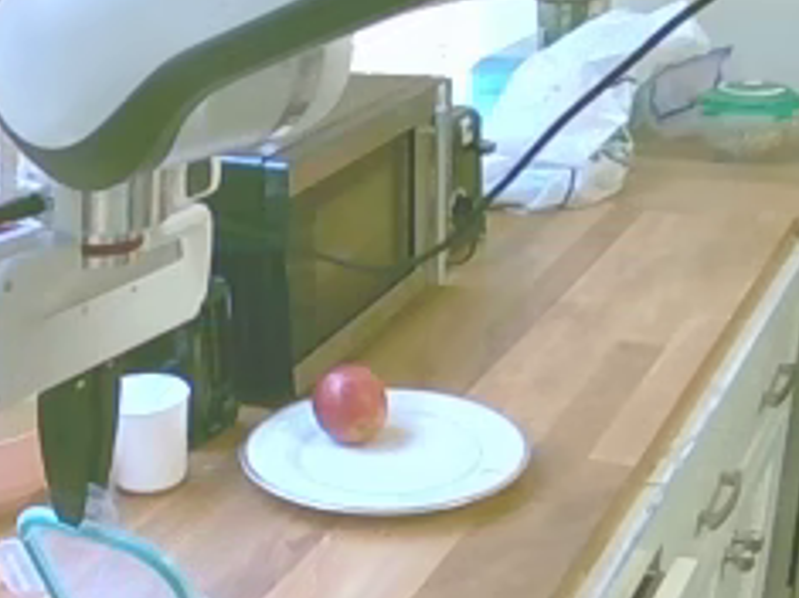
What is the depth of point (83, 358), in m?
0.704
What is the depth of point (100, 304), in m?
0.701
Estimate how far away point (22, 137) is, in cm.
53.1
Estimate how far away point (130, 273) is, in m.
0.722
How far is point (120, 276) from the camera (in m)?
0.715
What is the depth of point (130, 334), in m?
0.735
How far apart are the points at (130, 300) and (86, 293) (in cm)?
4.2
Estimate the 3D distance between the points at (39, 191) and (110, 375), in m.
0.125
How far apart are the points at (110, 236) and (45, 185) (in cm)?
4.4
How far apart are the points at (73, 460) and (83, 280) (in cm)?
11.0
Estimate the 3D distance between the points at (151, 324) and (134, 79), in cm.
26.1
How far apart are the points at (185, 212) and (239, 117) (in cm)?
16.9
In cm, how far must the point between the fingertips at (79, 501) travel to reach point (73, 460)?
3.8
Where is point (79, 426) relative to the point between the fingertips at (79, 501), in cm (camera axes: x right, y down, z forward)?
0.4, -4.2, -4.4
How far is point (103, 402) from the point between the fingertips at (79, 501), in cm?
6.5
